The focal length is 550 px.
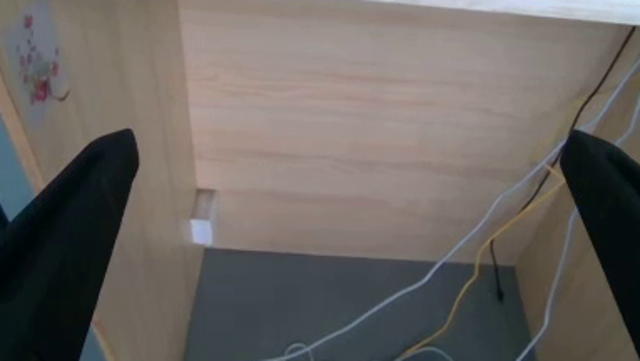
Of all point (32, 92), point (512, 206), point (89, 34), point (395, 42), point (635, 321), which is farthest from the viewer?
point (512, 206)

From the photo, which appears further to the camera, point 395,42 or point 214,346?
point 214,346

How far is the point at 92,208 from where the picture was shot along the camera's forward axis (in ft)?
0.333

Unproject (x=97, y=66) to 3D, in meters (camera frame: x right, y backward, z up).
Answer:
(-0.189, -0.461, 0.097)

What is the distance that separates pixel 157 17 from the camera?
632 mm

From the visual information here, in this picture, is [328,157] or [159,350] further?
[328,157]

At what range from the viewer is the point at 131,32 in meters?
0.539

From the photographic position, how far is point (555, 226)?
1032 mm

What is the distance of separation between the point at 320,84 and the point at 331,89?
0.070 ft

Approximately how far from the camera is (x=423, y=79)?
32.95 inches

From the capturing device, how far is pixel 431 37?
30.80 inches

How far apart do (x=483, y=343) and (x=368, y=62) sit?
63.6cm

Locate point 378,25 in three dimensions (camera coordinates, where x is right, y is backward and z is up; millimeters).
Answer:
(80, -763, 214)

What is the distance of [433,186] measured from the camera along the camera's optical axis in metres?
1.030

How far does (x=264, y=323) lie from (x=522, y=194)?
1.827 feet

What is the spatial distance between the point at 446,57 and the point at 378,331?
567 mm

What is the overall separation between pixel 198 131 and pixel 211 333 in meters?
0.415

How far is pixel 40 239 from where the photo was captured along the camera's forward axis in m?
0.092

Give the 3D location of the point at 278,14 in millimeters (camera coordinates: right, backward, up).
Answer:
(-58, -740, 224)

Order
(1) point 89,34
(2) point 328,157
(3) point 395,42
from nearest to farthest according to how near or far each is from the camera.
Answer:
(1) point 89,34, (3) point 395,42, (2) point 328,157

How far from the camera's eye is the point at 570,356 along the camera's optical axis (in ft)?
3.243

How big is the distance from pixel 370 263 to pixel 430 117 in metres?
0.408
